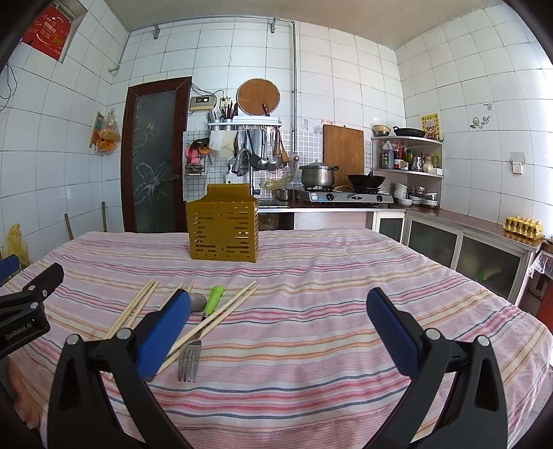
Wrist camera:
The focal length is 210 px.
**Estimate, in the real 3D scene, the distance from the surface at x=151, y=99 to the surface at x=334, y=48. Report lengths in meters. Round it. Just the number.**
1.89

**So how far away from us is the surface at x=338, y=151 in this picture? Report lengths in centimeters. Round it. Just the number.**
182

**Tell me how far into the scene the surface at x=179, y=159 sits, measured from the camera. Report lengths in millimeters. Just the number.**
1604

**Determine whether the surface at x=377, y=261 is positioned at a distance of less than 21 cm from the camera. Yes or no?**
No

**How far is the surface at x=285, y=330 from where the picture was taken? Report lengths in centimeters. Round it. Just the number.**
23

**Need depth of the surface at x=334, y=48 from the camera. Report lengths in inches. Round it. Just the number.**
63

